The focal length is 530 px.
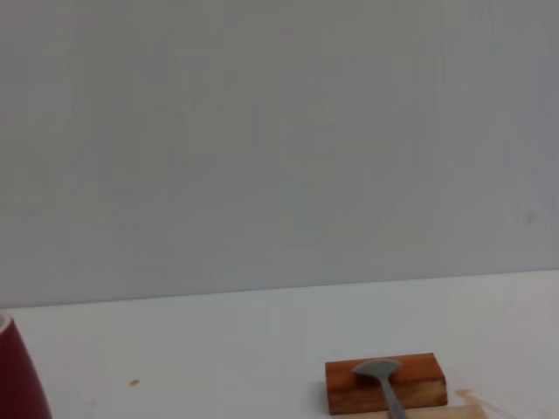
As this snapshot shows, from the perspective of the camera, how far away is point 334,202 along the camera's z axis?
0.445 m

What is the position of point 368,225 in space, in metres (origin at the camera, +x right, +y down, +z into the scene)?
(0.070, 0.013, 0.448)

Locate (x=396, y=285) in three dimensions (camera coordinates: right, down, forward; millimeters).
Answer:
(94, 64, 448)

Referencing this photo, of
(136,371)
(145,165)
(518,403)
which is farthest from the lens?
(145,165)

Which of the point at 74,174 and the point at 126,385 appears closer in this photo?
the point at 126,385

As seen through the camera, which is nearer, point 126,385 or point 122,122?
point 126,385

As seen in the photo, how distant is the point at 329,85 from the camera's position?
418 mm

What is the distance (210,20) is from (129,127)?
11.0cm

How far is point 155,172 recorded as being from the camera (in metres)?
0.454

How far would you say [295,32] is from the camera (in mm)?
408

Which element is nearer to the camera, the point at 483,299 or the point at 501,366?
the point at 501,366

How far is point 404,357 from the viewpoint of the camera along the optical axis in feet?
0.943

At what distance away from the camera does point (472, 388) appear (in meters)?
0.283

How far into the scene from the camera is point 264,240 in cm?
46.2

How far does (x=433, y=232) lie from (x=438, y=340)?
124 millimetres

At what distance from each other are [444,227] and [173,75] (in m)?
0.254

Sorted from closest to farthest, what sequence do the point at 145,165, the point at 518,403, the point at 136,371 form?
the point at 518,403, the point at 136,371, the point at 145,165

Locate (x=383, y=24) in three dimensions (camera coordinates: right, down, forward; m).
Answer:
(0.074, -0.140, 0.401)

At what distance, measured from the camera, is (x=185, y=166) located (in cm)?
44.9

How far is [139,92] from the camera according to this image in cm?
43.5

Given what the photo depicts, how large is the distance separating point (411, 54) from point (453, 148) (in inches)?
3.20

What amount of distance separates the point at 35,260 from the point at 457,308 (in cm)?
37.3

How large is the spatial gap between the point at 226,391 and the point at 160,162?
8.50 inches
